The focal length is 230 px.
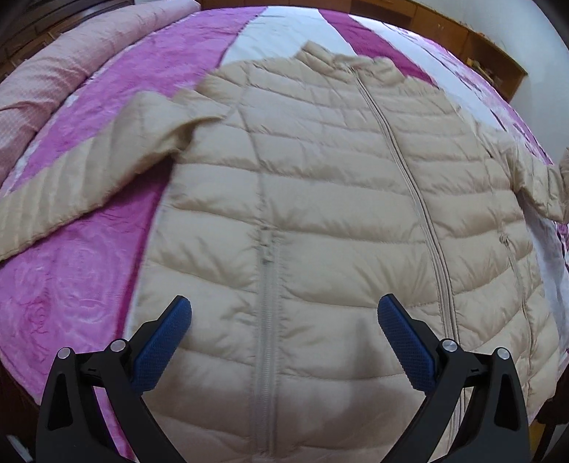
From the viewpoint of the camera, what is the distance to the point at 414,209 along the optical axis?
16.6 centimetres

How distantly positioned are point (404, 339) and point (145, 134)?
0.761 feet

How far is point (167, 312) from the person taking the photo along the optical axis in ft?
0.289

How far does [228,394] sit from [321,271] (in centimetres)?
9.4

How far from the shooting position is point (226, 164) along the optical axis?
17.4cm

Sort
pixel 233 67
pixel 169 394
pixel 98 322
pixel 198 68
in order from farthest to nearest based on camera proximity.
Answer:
pixel 198 68 → pixel 233 67 → pixel 98 322 → pixel 169 394

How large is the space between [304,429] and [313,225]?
132mm

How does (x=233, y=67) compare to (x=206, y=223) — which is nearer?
(x=206, y=223)

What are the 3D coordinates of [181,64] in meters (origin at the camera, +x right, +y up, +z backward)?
(-0.202, 0.331, -0.323)

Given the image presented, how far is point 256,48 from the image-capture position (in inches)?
13.89

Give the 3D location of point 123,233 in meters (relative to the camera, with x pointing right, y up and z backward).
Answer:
(-0.138, -0.001, -0.158)

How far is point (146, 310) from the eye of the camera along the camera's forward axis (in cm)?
11.8

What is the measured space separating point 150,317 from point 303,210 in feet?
0.414

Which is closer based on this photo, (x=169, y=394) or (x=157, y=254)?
(x=169, y=394)

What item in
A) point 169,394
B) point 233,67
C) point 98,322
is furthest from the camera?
point 233,67

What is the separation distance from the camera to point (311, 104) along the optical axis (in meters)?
0.238

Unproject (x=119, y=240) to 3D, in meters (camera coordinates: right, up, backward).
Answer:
(-0.140, -0.007, -0.155)

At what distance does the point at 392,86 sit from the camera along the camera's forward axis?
27.2 centimetres

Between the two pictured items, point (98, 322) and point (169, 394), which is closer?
point (169, 394)

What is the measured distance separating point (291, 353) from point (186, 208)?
0.397ft

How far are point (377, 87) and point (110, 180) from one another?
361 mm

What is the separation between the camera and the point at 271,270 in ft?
0.466

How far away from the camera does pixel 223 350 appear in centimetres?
11.4
